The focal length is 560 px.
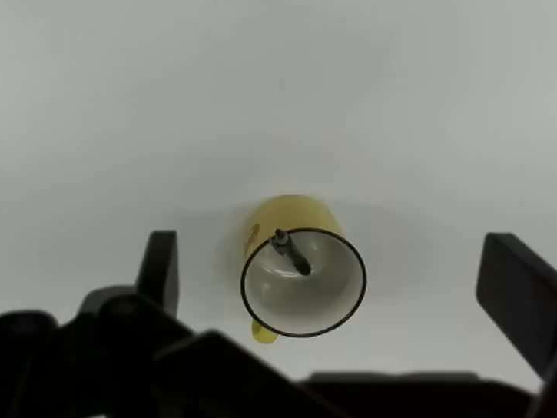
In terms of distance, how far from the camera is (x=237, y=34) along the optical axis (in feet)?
1.427

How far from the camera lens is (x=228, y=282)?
522 mm

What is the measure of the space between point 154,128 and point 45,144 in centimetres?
9.3

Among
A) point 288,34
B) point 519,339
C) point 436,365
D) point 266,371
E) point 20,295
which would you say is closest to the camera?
point 266,371

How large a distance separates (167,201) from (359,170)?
168mm

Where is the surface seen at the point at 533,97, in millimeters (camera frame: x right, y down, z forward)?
(207, -92, 480)

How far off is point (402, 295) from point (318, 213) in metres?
0.137

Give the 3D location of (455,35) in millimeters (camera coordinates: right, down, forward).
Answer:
(139, -137, 453)

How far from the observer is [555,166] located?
50.5cm

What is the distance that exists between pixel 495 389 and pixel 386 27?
38.9 cm

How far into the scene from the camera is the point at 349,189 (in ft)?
1.631

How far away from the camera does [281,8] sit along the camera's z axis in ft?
1.412

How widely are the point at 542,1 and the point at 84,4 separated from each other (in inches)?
13.85

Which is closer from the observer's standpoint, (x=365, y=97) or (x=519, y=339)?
(x=519, y=339)

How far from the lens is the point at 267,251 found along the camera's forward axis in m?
0.508

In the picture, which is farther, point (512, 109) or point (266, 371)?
point (512, 109)

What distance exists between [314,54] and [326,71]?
0.017 m

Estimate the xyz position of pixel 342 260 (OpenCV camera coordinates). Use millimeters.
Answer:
(53, 43, 484)

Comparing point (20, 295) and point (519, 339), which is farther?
point (20, 295)

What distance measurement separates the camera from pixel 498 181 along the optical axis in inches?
19.95

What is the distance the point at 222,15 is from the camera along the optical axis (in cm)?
42.8

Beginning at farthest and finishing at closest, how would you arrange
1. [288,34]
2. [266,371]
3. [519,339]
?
1. [288,34]
2. [519,339]
3. [266,371]

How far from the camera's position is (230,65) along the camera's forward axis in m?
0.444
